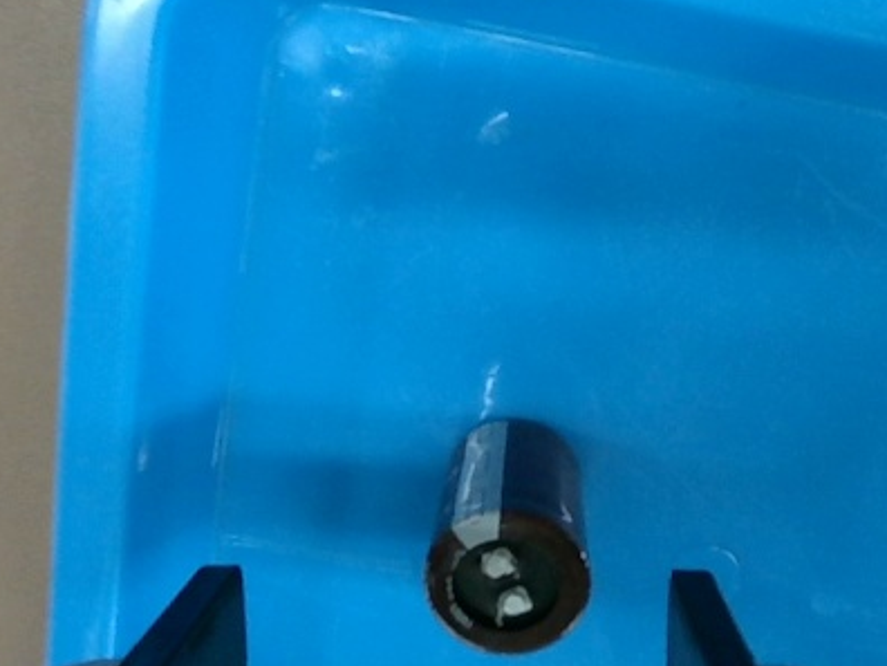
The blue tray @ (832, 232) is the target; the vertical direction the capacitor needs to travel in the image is up.
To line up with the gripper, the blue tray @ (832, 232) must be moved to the left in this image.
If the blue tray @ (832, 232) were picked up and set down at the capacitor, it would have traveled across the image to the left.
